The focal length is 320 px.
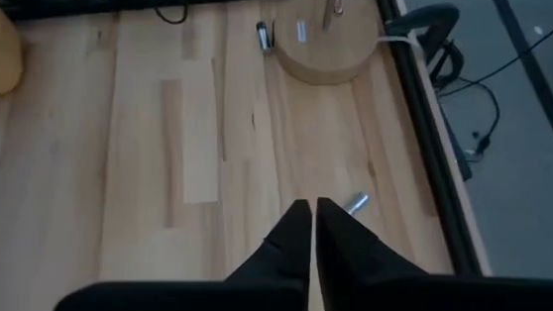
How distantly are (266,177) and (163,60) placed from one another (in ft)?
0.734

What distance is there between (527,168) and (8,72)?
1.614m

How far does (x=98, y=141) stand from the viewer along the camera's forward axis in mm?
402

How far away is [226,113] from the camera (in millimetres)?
417

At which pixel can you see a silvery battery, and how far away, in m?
(356, 204), 0.365 m

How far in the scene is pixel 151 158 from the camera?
0.394 metres

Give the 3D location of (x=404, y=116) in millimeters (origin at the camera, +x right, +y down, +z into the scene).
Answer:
(165, -50, 417)

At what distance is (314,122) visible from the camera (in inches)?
16.25

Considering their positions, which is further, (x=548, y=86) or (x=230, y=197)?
(x=548, y=86)

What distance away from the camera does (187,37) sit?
1.517ft

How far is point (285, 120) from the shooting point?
0.414 meters

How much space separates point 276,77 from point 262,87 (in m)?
0.025

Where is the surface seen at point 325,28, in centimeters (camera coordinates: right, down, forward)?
(6.4, -16.7, 42.3)

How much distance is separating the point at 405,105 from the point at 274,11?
235 mm

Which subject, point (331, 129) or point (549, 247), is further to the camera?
point (549, 247)

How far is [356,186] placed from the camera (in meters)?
0.382

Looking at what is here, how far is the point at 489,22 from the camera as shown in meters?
1.553

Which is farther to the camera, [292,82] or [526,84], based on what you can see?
[526,84]
